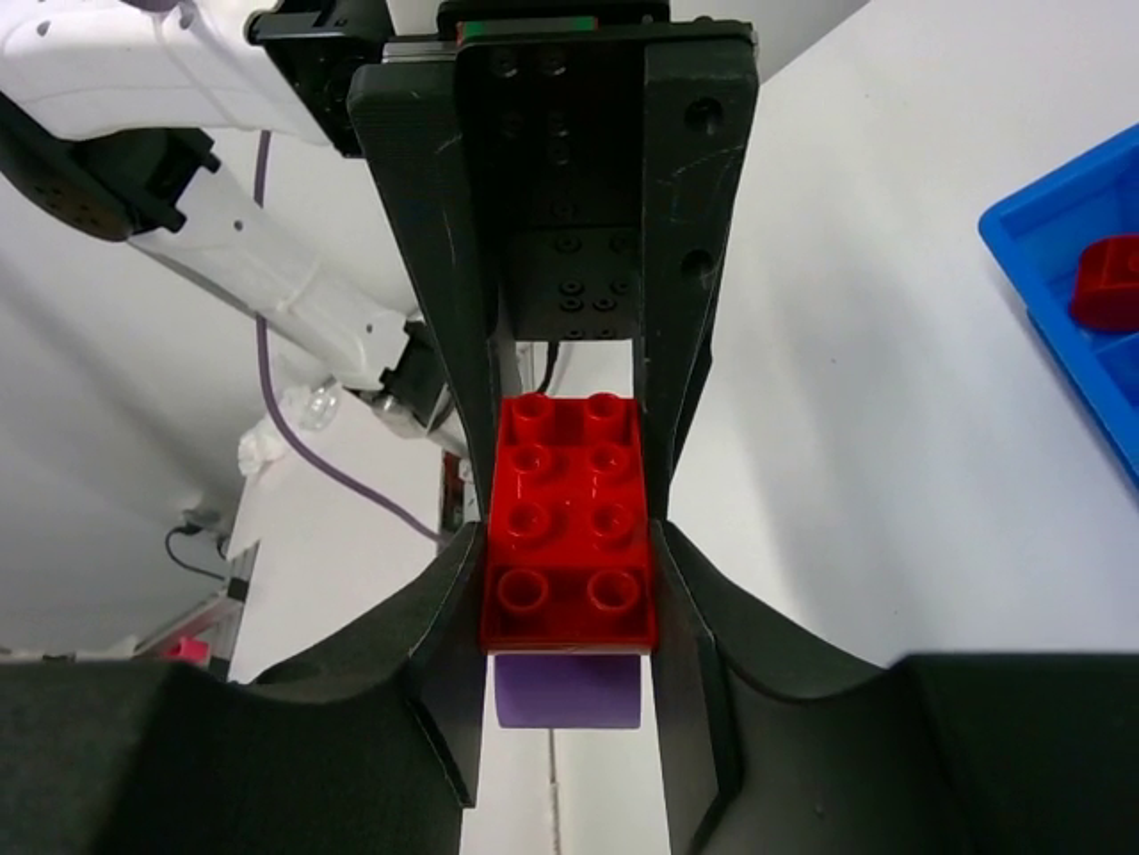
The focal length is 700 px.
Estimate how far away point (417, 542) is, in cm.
70.8
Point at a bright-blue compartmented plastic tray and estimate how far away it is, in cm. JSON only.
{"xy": [1038, 232], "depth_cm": 35.5}
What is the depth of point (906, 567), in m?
0.38
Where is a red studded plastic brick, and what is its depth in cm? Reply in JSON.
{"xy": [566, 551], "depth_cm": 13.1}
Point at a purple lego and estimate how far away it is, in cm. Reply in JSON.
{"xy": [543, 690], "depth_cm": 13.3}
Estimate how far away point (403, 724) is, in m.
0.07
